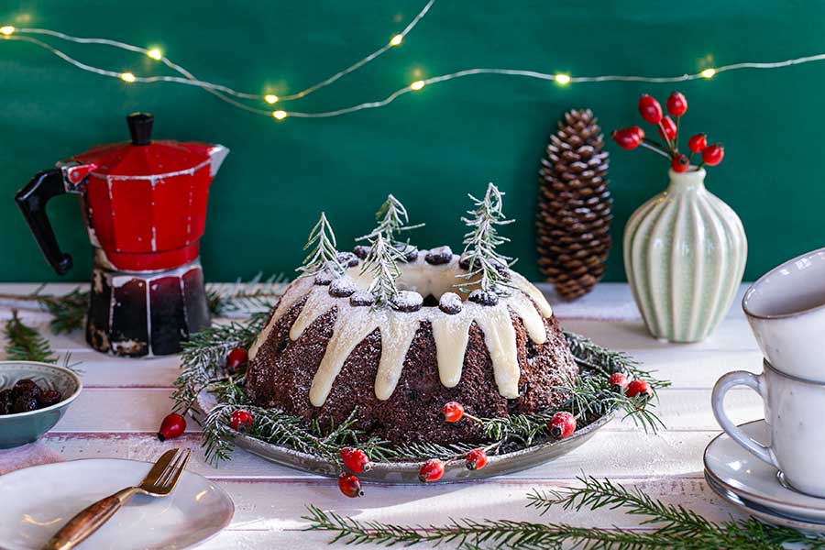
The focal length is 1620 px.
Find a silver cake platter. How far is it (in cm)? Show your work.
Position in the image: (413, 467)
Endpoints: (197, 405), (600, 427)
Apparent span = sqrt((600 - 197)^2 + (427 - 405)^2) = 404 px
Actual span: about 25.9 cm
Distance from the camera = focal length * actual span / apparent span = 1620 * 25.9 / 404 = 103.9 cm
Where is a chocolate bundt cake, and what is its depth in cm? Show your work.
Position in the image: (409, 351)
Endpoints: (249, 354), (568, 351)
Apparent span = sqrt((568 - 249)^2 + (354 - 351)^2) = 319 px
Actual span: about 20.9 cm
Distance from the camera = focal length * actual span / apparent span = 1620 * 20.9 / 319 = 106.1 cm
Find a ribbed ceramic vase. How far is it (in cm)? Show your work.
Position in the image: (685, 258)
Endpoints: (681, 341), (690, 169)
Apparent span = sqrt((690 - 681)^2 + (341 - 169)^2) = 172 px
Actual span: about 13.6 cm
Distance from the camera = focal length * actual span / apparent span = 1620 * 13.6 / 172 = 128.1 cm
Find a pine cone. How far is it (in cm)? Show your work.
Position in the image: (575, 206)
Endpoints: (571, 298), (577, 111)
Apparent span = sqrt((577 - 571)^2 + (298 - 111)^2) = 187 px
Actual span: about 16.0 cm
Distance from the camera = focal length * actual span / apparent span = 1620 * 16.0 / 187 = 138.6 cm
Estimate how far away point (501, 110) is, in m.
1.405
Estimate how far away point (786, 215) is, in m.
1.433
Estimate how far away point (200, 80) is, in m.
1.397
